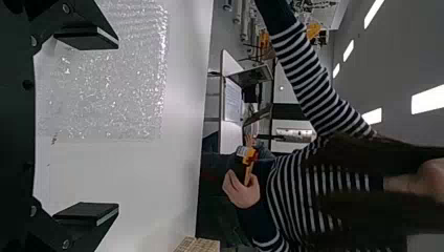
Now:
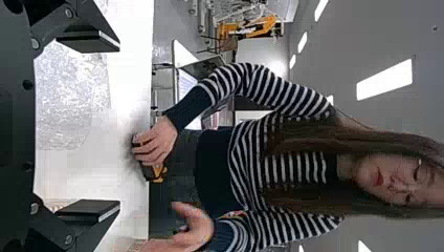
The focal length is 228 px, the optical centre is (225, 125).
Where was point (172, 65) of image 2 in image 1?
[219, 74]
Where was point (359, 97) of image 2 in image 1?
[415, 110]
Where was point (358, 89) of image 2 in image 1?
[414, 102]
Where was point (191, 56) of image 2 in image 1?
[237, 65]
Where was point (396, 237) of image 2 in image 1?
out of view
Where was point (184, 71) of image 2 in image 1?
[230, 80]
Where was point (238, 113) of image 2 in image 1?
[275, 122]
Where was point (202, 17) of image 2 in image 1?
[245, 26]
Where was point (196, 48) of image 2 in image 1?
[238, 56]
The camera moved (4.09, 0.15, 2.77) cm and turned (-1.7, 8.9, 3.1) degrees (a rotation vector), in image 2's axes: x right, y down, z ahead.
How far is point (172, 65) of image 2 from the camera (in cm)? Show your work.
In image 1: (219, 74)
Lens distortion: small
Corrected for the turn = (219, 74) rotated by (1.7, -8.9, -3.1) degrees = (180, 67)
Shift in x = 180 - 172 = 8 px, too small to triangulate
Estimated depth ~ 116.9 cm
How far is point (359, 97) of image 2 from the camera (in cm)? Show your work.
In image 1: (415, 110)
Lens distortion: small
Corrected for the turn = (415, 110) rotated by (1.7, -8.9, -3.1) degrees = (361, 97)
Shift in x = 361 - 359 = 2 px, too small to triangulate
Estimated depth ~ 331.6 cm
